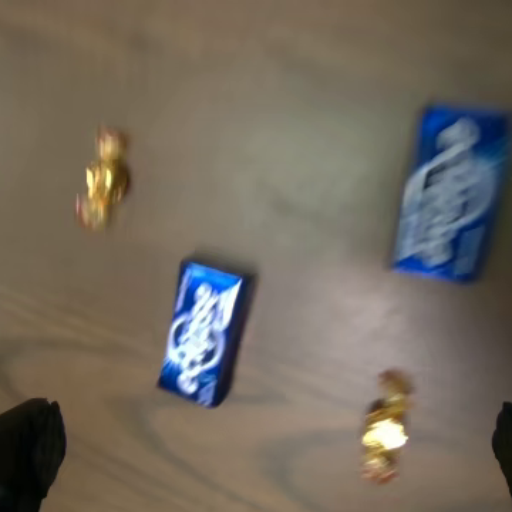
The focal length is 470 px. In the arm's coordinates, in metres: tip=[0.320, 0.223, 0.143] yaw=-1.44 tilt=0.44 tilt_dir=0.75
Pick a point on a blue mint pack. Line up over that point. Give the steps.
Blue mint pack: at (215, 290)
Where the gripper would land: (363, 282)
Offset right in the image: about -0.077 m
Offset up in the image: about -0.007 m
Image right, in the arm's axes = (cos(yaw), sin(yaw)) = (cos(-1.44), sin(-1.44)) = (0.130, -0.991)
Image up, in the arm's axes = (-sin(yaw), cos(yaw)) = (0.991, 0.130)
Move = offset right * image right + offset up * image up = -0.077 * (0.130, -0.991) + (-0.007) * (0.991, 0.130) = (-0.017, 0.075) m
New position = tip + move = (0.320, 0.223) + (-0.017, 0.075) = (0.303, 0.298) m
Length of the move = sqrt((-0.017)^2 + 0.075^2) = 0.077 m
Lined up already (within 0.02 m)? 0.077 >= 0.02, so no
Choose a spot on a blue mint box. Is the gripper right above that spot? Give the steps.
Blue mint box: at (454, 179)
Where the gripper would land: (363, 282)
Offset right in the image: about 0.039 m
Offset up in the image: about 0.052 m
Image right, in the arm's axes = (cos(yaw), sin(yaw)) = (cos(-1.44), sin(-1.44)) = (0.130, -0.991)
Image up, in the arm's axes = (-sin(yaw), cos(yaw)) = (0.991, 0.130)
Move = offset right * image right + offset up * image up = 0.039 * (0.130, -0.991) + 0.052 * (0.991, 0.130) = (0.057, -0.032) m
New position = tip + move = (0.320, 0.223) + (0.057, -0.032) = (0.377, 0.191) m
Length of the move = sqrt(0.057^2 + (-0.032)^2) = 0.065 m
Lined up (within 0.02 m)? 0.065 >= 0.02, so no
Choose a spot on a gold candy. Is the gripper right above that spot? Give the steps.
Gold candy: at (386, 438)
Where the gripper would land: (363, 282)
Offset right in the image: about 0.016 m
Offset up in the image: about -0.083 m
Image right, in the arm's axes = (cos(yaw), sin(yaw)) = (cos(-1.44), sin(-1.44)) = (0.130, -0.991)
Image up, in the arm's axes = (-sin(yaw), cos(yaw)) = (0.991, 0.130)
Move = offset right * image right + offset up * image up = 0.016 * (0.130, -0.991) + (-0.083) * (0.991, 0.130) = (-0.080, -0.027) m
New position = tip + move = (0.320, 0.223) + (-0.080, -0.027) = (0.240, 0.196) m
Length of the move = sqrt((-0.080)^2 + (-0.027)^2) = 0.084 m
Lined up (within 0.02 m)? 0.084 >= 0.02, so no
